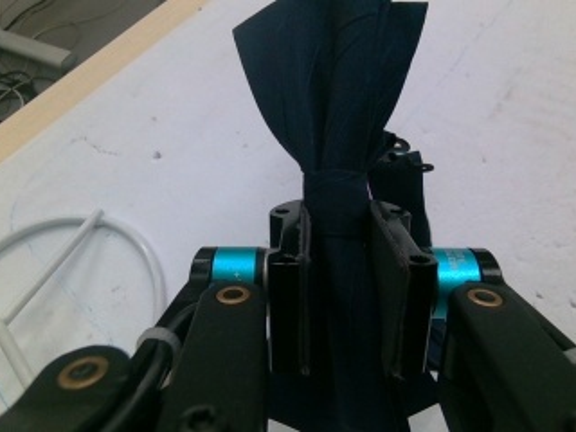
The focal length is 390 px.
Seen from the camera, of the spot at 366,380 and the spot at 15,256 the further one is the spot at 15,256.
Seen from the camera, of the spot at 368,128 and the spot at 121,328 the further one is the spot at 121,328.
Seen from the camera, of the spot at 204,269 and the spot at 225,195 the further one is the spot at 225,195.
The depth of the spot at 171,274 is 215 mm.
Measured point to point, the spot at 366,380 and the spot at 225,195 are 170 mm apart.
